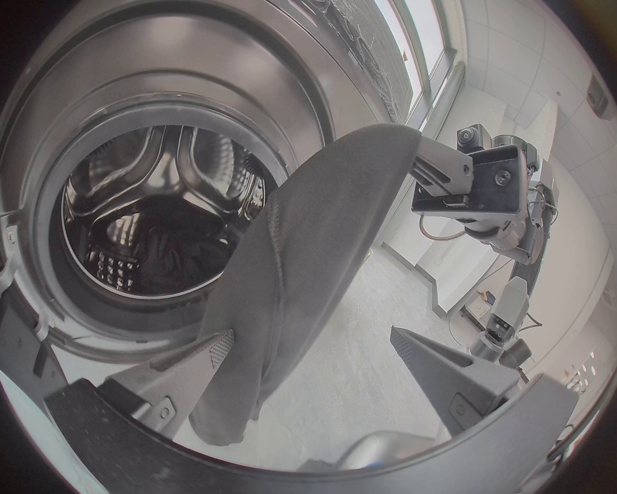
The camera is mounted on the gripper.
(1) Looking at this photo, what's the depth of the spot at (357, 339)?
Solution: About 770 millimetres.
(2) Could you work out the distance between the spot at (391, 305) and the spot at (437, 301)?
Solution: About 812 millimetres.
(3) Has the spot at (391, 305) got more than 600 millimetres of space between it and the camera?
Solution: Yes.
(4) What depth does the camera see the spot at (427, 282) at?
Solution: About 2087 millimetres.
(5) Is distance camera to the spot at (380, 384) smaller than 1000 millimetres?
Solution: Yes.
(6) Camera distance of the spot at (213, 103)?
Solution: About 86 millimetres.
